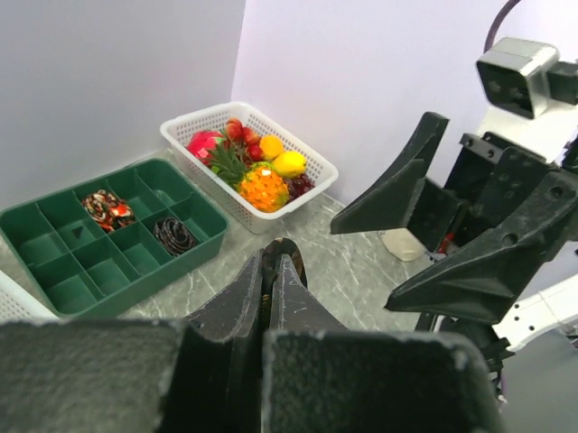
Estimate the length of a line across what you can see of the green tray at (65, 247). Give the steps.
Real size ≈ 30.3 cm
Opposite edges: (34, 279), (191, 185)
Apparent size = √((191 − 34)² + (279 − 185)²) = 183 px
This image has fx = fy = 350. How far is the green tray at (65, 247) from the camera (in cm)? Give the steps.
Depth = focal length × real size ÷ apparent size = 350 × 30.3 ÷ 183 = 58.0 cm
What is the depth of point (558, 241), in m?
0.197
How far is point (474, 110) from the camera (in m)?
0.678
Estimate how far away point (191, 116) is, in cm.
81.7
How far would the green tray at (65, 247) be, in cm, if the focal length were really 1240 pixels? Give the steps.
Depth = focal length × real size ÷ apparent size = 1240 × 30.3 ÷ 183 = 205.3 cm
